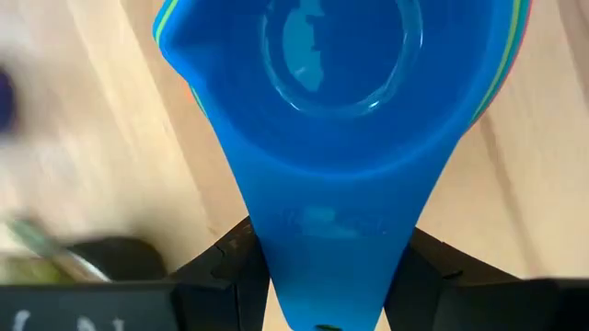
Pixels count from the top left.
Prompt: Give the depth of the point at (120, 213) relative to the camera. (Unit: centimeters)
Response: 24 cm

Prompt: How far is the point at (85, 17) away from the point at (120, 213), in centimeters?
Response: 15 cm

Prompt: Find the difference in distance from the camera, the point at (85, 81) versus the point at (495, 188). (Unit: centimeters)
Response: 7 cm

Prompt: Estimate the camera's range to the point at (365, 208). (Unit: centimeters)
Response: 7 cm

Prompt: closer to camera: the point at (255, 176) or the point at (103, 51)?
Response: the point at (255, 176)

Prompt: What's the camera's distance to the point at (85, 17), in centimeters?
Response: 22 cm

